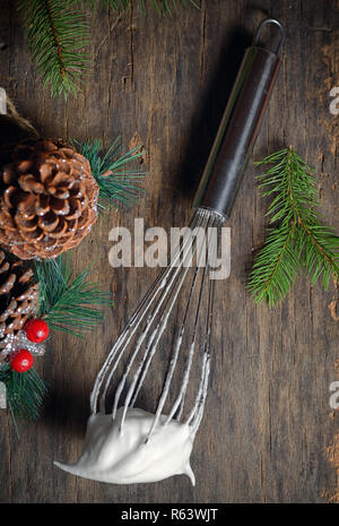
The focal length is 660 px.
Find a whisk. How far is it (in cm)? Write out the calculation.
Location: (177, 313)
Edge pixels: (120, 480), (276, 22)
Size in pixels = sqrt((276 - 120)^2 + (480 - 22)^2) = 484 px
True size ≈ 27.6 cm
Depth = focal length * true size / size in pixels = 660 * 27.6 / 484 = 37.6 cm
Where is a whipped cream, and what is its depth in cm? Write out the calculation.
Location: (133, 448)
Edge pixels: (54, 462), (192, 445)
Size in pixels = sqrt((192 - 54)^2 + (462 - 445)^2) = 139 px
True size ≈ 7.6 cm
Depth = focal length * true size / size in pixels = 660 * 7.6 / 139 = 36.1 cm
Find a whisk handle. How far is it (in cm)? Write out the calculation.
Location: (238, 127)
Edge pixels: (211, 208), (275, 20)
Size in pixels = sqrt((275 - 211)^2 + (208 - 20)^2) = 199 px
True size ≈ 11.1 cm
Depth = focal length * true size / size in pixels = 660 * 11.1 / 199 = 36.8 cm
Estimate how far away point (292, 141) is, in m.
0.403
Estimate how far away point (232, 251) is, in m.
0.405
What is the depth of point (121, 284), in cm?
40.6
